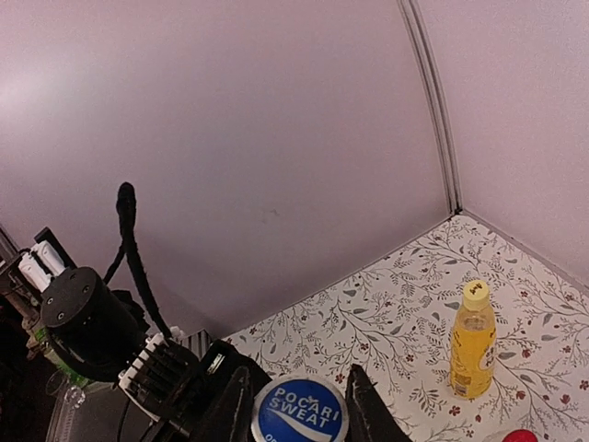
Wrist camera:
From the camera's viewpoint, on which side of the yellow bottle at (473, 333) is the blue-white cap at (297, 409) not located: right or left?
right
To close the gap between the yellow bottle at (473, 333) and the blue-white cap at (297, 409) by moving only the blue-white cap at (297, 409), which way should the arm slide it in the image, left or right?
right
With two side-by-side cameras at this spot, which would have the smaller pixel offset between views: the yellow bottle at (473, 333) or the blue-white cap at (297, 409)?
the yellow bottle
